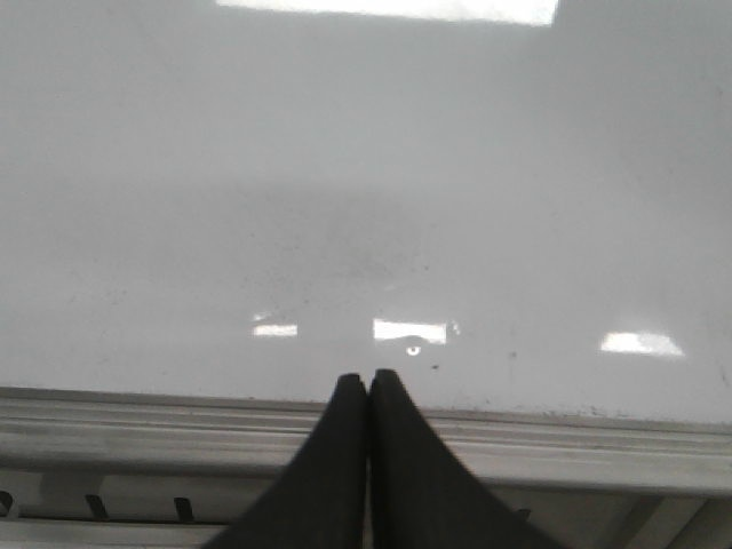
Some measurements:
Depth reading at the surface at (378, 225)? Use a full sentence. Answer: The surface at (378, 225) sits 18.8 centimeters from the camera.
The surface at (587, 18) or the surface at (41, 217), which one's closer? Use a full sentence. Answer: The nearer to the camera, of the surface at (41, 217) and the surface at (587, 18), is the surface at (41, 217).
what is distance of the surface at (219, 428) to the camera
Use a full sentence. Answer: The distance between the lens and the surface at (219, 428) is 17.2 centimeters.
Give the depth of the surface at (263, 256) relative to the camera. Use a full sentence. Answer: As far as I can tell, the surface at (263, 256) is 18.3 centimeters from the camera.
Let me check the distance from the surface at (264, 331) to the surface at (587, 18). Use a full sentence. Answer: The distance of the surface at (264, 331) from the surface at (587, 18) is about 15.8 centimeters.
